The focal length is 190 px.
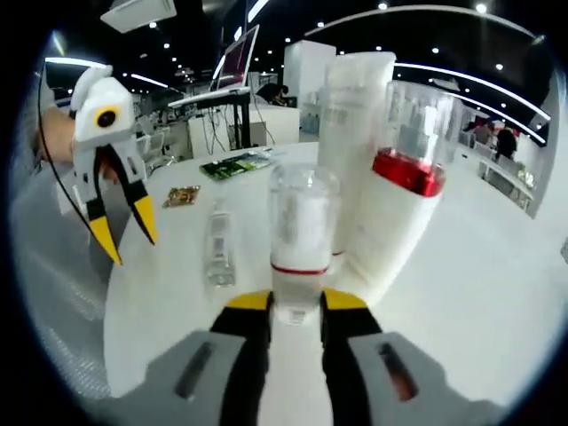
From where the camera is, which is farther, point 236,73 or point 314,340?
point 236,73

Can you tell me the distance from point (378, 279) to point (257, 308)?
7.6 cm

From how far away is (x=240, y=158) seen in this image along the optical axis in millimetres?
443

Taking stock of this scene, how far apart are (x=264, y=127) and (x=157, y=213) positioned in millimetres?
1852

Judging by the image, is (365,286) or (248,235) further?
(248,235)

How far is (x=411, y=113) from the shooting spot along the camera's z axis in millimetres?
67

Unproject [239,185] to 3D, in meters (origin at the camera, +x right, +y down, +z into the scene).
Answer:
(-0.097, -0.044, 0.329)

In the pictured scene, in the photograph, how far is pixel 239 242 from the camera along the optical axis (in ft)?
0.687

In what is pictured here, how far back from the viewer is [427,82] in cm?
306.0

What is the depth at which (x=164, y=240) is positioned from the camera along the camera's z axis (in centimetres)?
20.0

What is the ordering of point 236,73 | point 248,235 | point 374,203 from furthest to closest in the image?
1. point 236,73
2. point 248,235
3. point 374,203

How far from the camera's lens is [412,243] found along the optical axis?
0.089m

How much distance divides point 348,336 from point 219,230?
6.26 inches

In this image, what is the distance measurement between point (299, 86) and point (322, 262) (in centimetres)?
445.7

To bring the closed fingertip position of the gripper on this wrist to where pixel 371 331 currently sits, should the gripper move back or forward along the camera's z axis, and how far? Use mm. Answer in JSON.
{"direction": "back", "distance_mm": 65}

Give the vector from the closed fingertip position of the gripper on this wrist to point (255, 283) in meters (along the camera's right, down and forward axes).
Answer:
(-0.047, 0.016, 0.038)

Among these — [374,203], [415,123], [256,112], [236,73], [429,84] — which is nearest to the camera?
[415,123]

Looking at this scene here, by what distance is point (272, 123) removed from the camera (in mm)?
1880

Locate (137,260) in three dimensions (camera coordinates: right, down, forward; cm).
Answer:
(-19.5, 6.5, 16.6)

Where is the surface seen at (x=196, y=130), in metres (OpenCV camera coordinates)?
(-0.938, -0.776, 1.533)

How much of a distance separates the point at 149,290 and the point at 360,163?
225 mm

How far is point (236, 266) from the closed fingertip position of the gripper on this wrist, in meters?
0.087

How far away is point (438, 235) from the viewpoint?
0.223 meters

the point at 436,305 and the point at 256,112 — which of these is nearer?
the point at 436,305

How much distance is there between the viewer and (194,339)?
0.169 feet

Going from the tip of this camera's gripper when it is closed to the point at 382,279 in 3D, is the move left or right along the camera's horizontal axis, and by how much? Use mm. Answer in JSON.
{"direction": "right", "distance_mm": 47}

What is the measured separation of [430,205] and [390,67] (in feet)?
0.262
